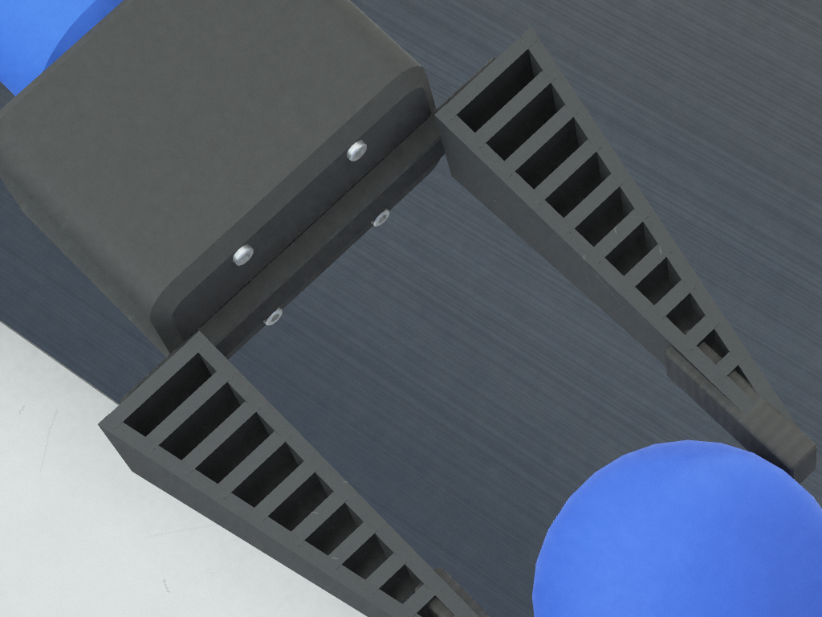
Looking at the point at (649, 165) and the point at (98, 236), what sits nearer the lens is the point at (98, 236).
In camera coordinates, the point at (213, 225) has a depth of 61 cm.
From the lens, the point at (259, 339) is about 154 cm away.
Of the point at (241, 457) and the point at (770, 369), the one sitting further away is the point at (770, 369).
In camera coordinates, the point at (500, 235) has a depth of 134 cm.
